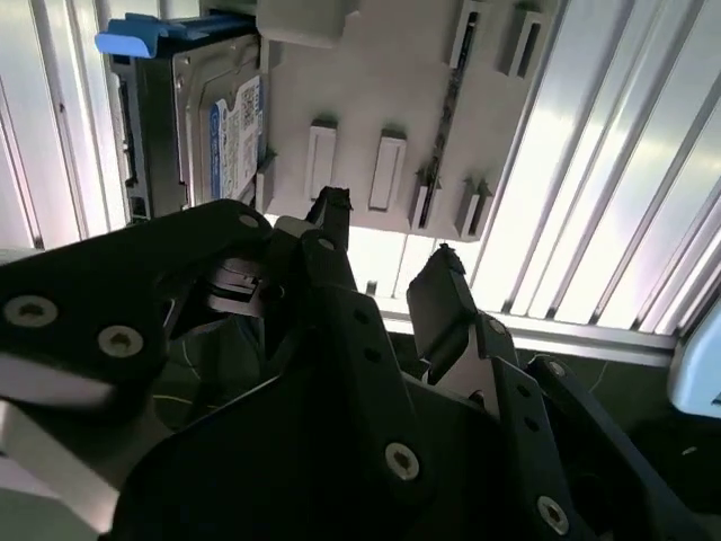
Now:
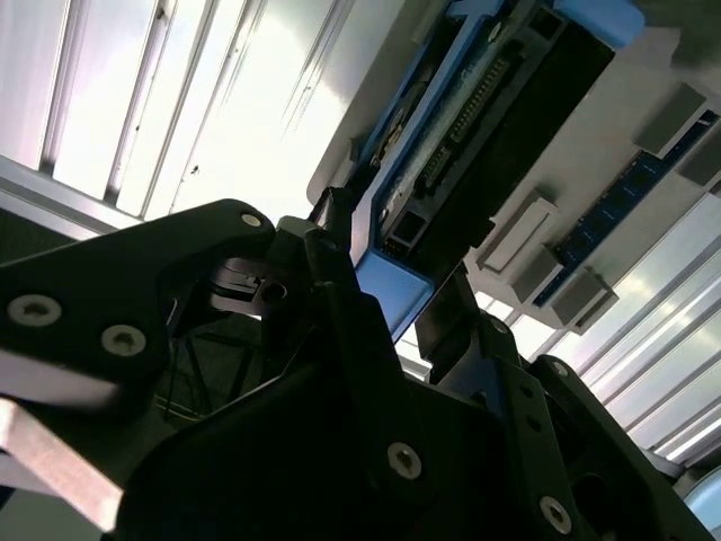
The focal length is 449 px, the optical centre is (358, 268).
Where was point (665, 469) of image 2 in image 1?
[657, 343]
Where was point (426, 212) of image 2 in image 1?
[143, 194]
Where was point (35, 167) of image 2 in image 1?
[33, 247]
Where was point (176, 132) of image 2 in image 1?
[107, 188]
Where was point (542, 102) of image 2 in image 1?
[155, 102]
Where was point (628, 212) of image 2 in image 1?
[451, 123]
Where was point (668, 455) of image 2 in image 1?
[656, 329]
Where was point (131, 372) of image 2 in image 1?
on the gripper
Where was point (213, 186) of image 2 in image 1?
hidden
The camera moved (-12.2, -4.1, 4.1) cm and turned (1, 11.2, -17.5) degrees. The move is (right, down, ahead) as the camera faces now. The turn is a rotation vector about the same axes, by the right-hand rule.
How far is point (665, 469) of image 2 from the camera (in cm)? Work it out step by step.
Match in image 1: (657, 343)
Lens distortion: small
Corrected for the turn = (657, 343) rotated by (-1, -11.2, 17.5) degrees = (513, 410)
Shift in x = 513 - 665 = -152 px
Pixels from centre = 513 - 358 = 155 px
Depth = (focal length * move right - pixels from centre * move ahead) / shift = (449 * (-12.2) - 155 * 4.1) / (-152) = (-5477.8 - 635.5) / (-152) = -6113.3 / (-152) = 40.2 cm
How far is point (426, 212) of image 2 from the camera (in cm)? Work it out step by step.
Match in image 1: (143, 194)
Lens distortion: small
Corrected for the turn = (143, 194) rotated by (-1, -11.2, 17.5) degrees = (62, 111)
Shift in x = 62 - 426 = -364 px
Pixels from centre = 62 - 358 = -296 px
Depth = (focal length * move right - pixels from centre * move ahead) / shift = (449 * (-12.2) - (-296) * 4.1) / (-364) = (-5477.8 - (-1213.6)) / (-364) = -4264.2 / (-364) = 11.7 cm
